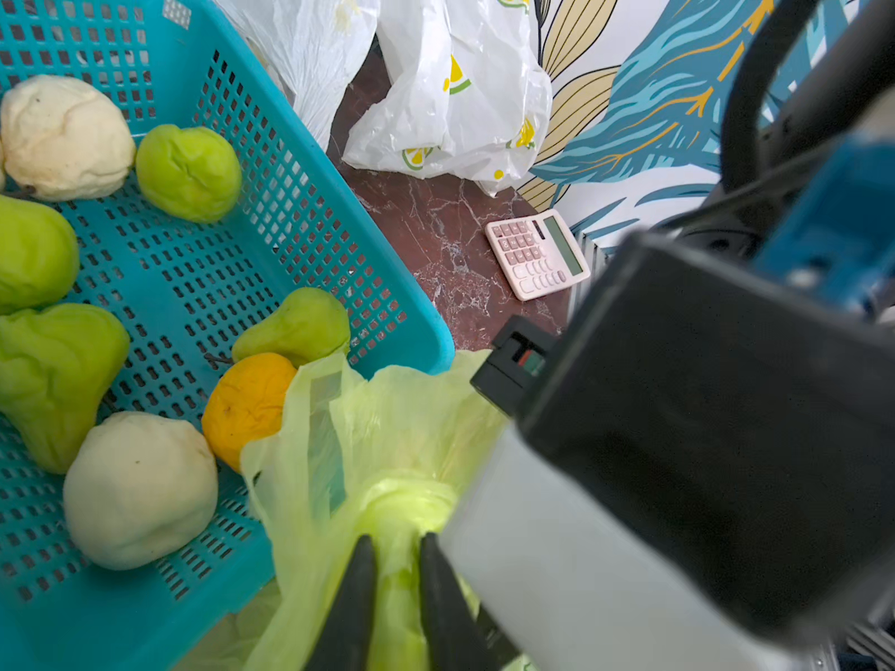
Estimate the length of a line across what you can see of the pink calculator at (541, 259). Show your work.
True size ≈ 11.8 cm
Endpoints: (521, 217), (557, 291)
Size in the image = √((557 - 521)² + (291 - 217)²) = 82 px
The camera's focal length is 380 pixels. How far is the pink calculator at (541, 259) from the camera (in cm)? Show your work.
Distance from the camera = focal length · true size / size in the image = 380 · 11.8 / 82 = 54.7 cm
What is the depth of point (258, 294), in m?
0.332
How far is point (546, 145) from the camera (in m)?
0.628
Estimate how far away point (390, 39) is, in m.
0.392
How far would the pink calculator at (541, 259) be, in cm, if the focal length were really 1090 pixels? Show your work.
Distance from the camera = focal length · true size / size in the image = 1090 · 11.8 / 82 = 156.9 cm
